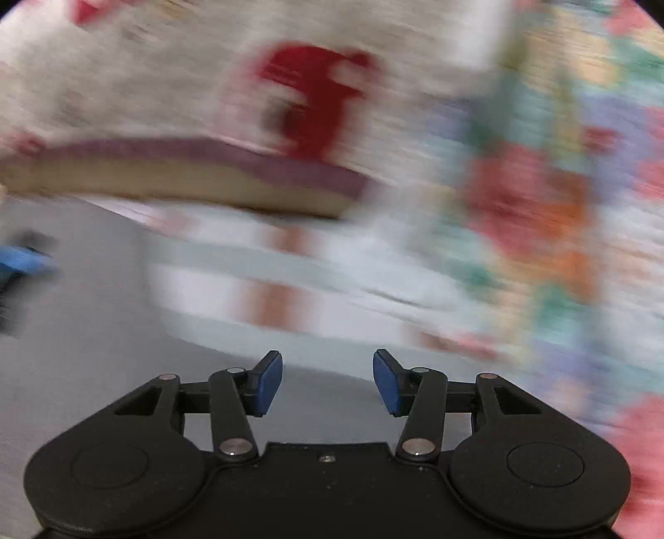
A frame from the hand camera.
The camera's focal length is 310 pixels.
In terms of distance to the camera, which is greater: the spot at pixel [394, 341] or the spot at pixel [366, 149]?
Comparing the spot at pixel [394, 341] with the spot at pixel [366, 149], the object at greater depth is the spot at pixel [366, 149].
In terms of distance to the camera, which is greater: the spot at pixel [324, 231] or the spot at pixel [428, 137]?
Comparing the spot at pixel [324, 231] with the spot at pixel [428, 137], the object at greater depth is the spot at pixel [324, 231].
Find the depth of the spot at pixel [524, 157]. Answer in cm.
The depth of the spot at pixel [524, 157] is 31.2 centimeters.
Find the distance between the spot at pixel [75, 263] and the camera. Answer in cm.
The spot at pixel [75, 263] has a depth from the camera of 33.6 centimeters.
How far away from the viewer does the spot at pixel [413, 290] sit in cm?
The z-distance from the camera to the spot at pixel [413, 290] is 39.5 centimeters.
